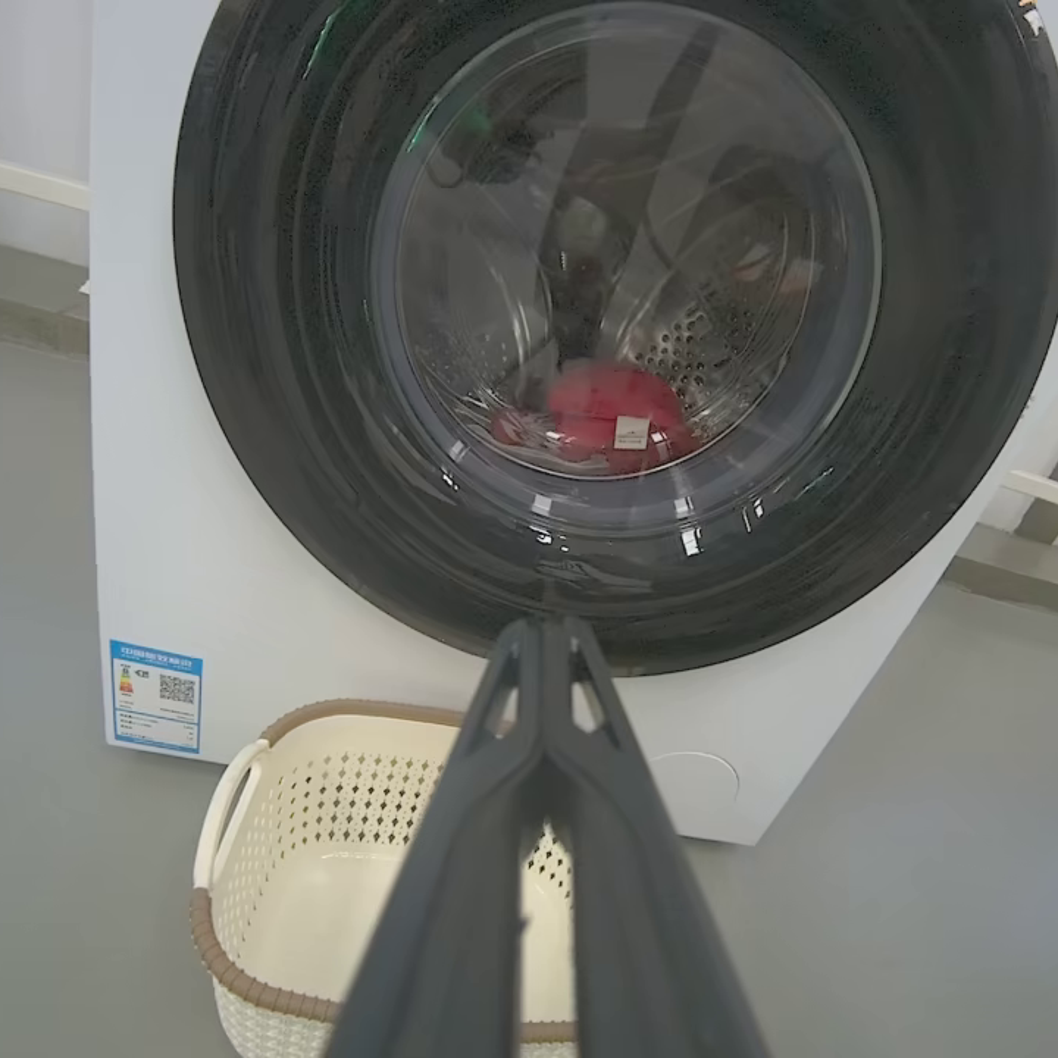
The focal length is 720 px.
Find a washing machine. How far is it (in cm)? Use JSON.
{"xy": [603, 291], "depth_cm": 46.3}
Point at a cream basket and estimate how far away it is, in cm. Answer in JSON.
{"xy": [322, 795], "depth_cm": 52.2}
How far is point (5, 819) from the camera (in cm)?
48.1
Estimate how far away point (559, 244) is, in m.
0.43
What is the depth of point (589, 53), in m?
0.35
